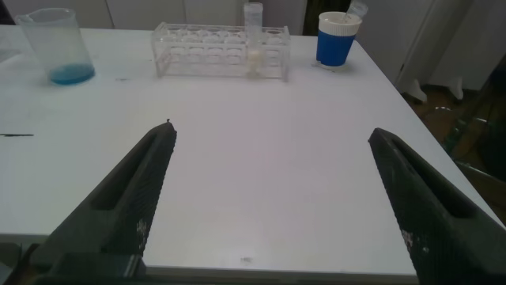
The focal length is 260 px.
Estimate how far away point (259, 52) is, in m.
0.447
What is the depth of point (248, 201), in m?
0.269
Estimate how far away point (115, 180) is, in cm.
8.2
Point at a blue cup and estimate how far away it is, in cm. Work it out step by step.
Location: (337, 28)
Endpoints: (318, 38), (353, 41)
Span in the image = sqrt((353 - 318)^2 + (41 - 38)^2) = 35 px
Physical span: about 6.4 cm
Depth = focal length * physical span / span in the image = 260 * 6.4 / 35 = 47.5 cm
